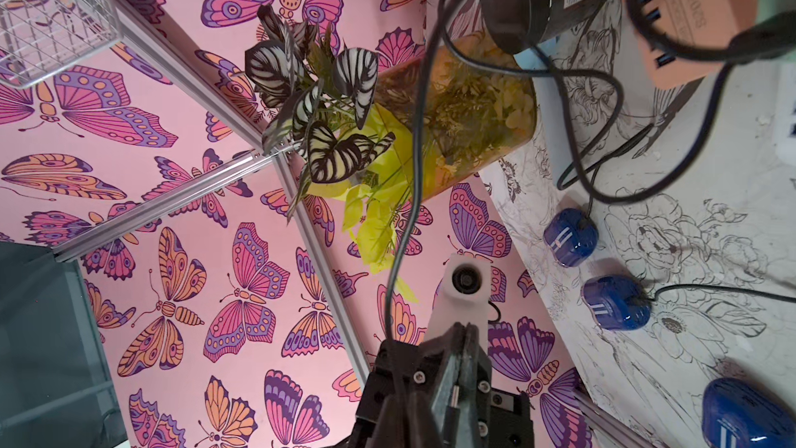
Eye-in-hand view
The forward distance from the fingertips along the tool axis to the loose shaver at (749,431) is 88 millimeters.
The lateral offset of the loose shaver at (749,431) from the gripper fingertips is 245 millimeters to the right.
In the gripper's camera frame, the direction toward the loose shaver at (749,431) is down.
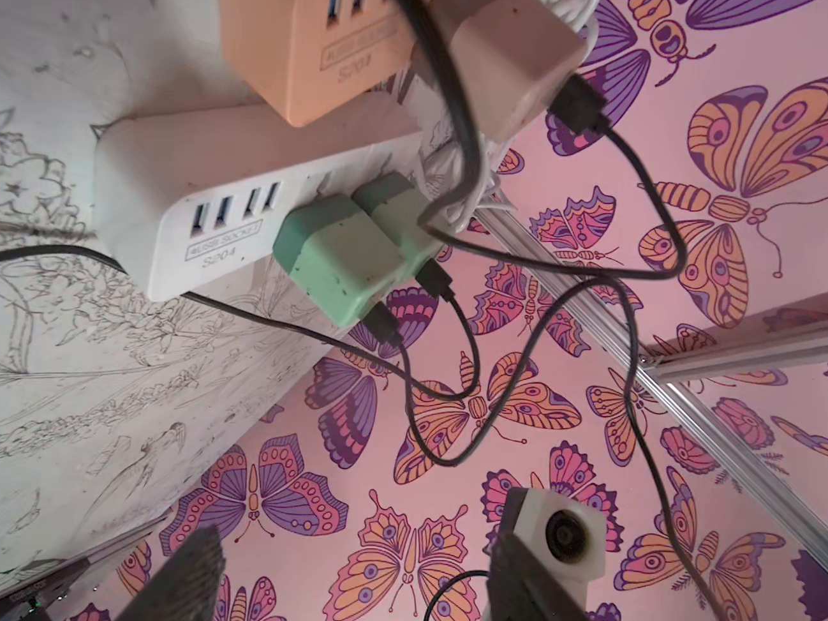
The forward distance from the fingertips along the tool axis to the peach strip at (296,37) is 67 millimeters.
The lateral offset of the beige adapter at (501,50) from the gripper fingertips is 46 millimeters to the right.
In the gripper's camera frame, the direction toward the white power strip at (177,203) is up.
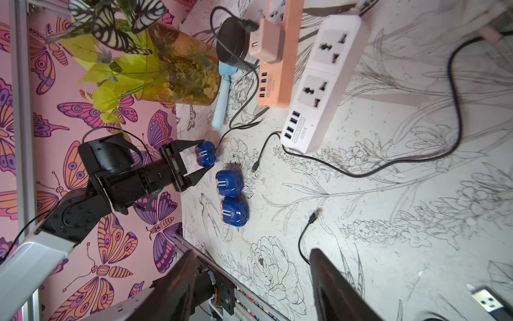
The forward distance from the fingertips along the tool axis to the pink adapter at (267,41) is 215 millimeters.
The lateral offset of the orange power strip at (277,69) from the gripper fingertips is 37 millimeters to the right.
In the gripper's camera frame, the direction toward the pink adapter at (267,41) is up.
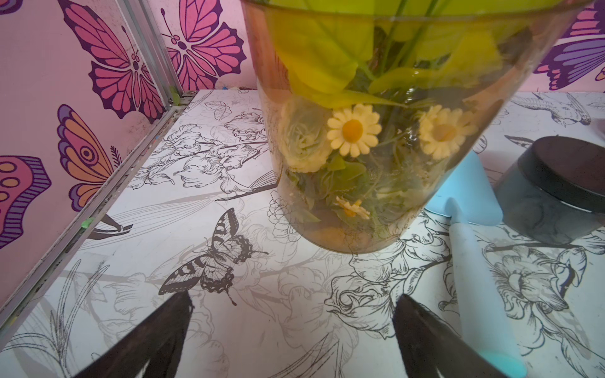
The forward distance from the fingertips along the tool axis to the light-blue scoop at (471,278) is 43 millimeters.
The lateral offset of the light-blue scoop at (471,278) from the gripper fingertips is 126 millimeters to the right.
